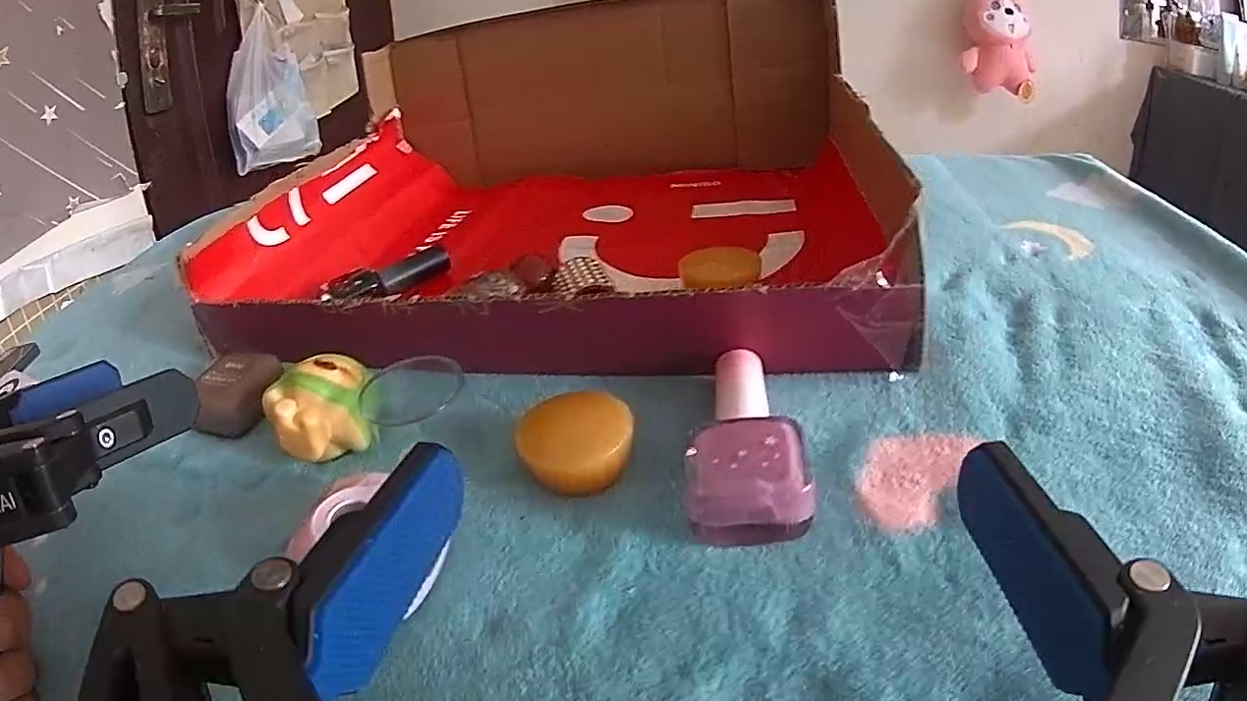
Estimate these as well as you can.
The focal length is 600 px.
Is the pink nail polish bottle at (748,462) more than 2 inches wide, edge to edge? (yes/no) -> no
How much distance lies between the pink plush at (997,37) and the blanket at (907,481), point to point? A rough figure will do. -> 45 inches
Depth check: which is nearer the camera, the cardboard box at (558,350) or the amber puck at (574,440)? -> the amber puck
